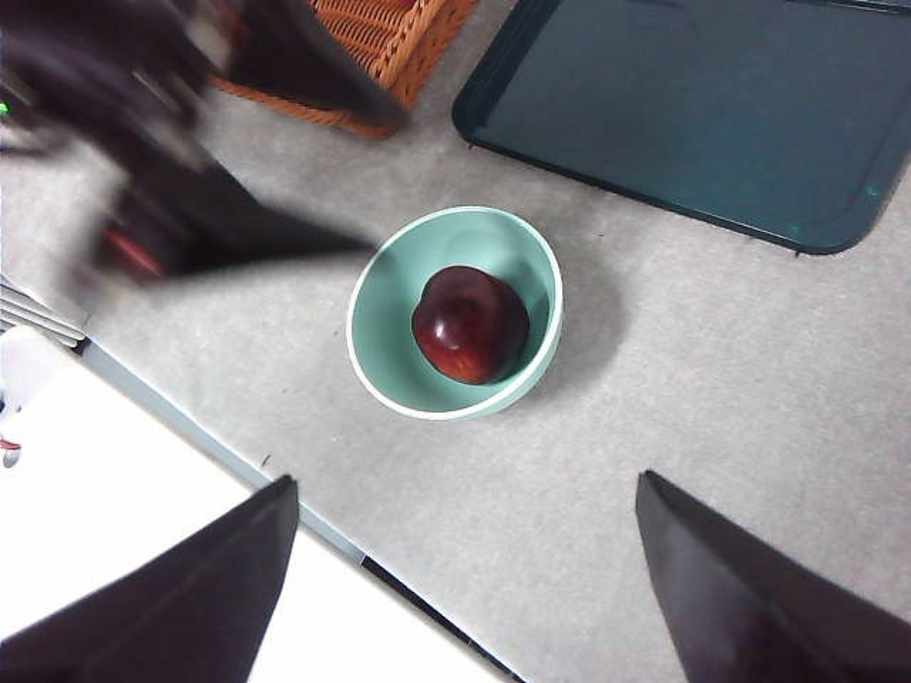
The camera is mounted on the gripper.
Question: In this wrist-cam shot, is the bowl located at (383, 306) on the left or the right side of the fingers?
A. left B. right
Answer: A. left

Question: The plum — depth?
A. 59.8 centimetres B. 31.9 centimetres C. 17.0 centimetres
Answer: B. 31.9 centimetres

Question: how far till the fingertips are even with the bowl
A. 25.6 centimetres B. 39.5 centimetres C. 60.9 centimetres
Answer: A. 25.6 centimetres

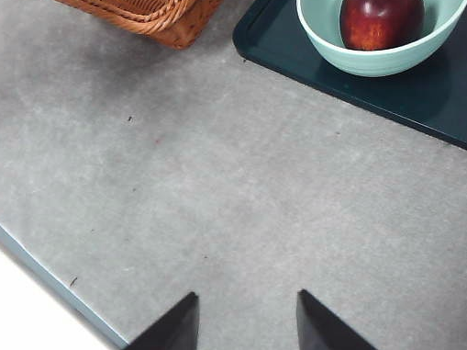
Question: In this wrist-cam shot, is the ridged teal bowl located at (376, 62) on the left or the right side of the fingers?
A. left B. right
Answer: B. right

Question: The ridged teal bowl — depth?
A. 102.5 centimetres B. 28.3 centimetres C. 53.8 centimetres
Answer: B. 28.3 centimetres

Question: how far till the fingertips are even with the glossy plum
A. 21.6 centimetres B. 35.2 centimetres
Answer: A. 21.6 centimetres

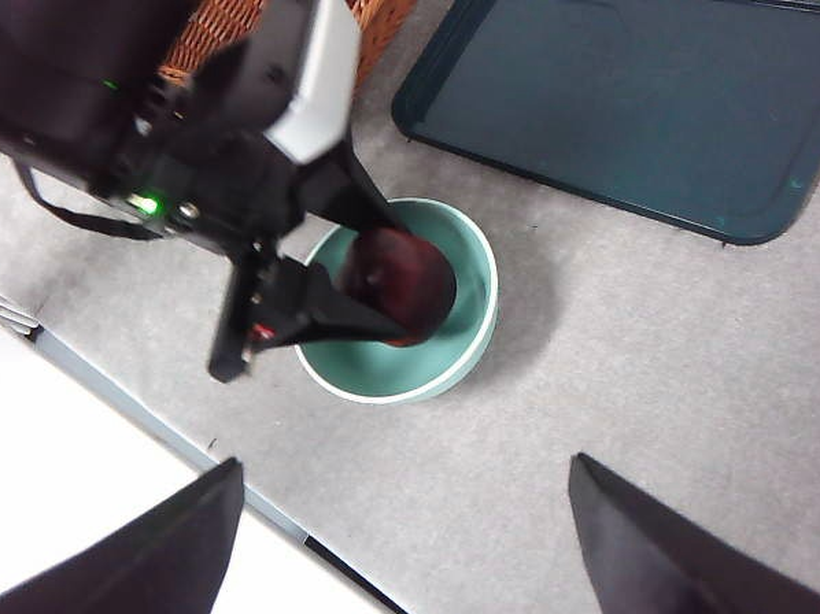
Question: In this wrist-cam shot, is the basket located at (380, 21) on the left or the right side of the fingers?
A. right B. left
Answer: B. left

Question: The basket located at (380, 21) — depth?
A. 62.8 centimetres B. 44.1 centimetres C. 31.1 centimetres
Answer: B. 44.1 centimetres

